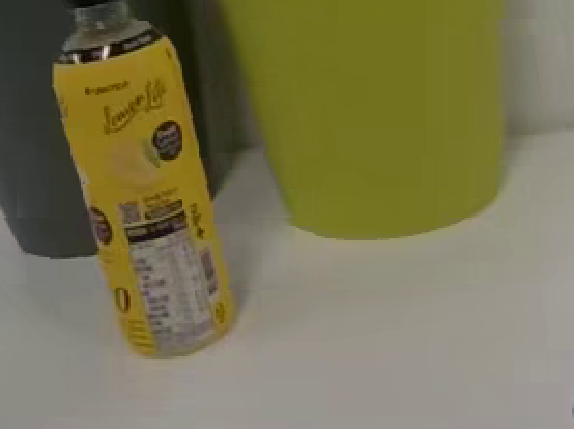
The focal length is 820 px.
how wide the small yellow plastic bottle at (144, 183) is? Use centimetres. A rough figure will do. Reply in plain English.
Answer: The breadth of the small yellow plastic bottle at (144, 183) is about 6 cm.
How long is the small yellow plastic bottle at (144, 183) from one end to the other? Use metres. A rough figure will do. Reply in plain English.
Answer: The real-world length of the small yellow plastic bottle at (144, 183) comes to approximately 0.19 m.
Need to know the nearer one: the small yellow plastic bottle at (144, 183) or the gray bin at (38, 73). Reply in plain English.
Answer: From the camera's viewpoint, the closer of the small yellow plastic bottle at (144, 183) and the gray bin at (38, 73) is the small yellow plastic bottle.
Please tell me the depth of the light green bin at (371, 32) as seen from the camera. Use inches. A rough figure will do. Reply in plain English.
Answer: The light green bin at (371, 32) sits 18 in from the camera.
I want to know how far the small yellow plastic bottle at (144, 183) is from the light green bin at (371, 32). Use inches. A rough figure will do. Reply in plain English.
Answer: The segment joining the small yellow plastic bottle at (144, 183) and the light green bin at (371, 32) has a length of 6 in.
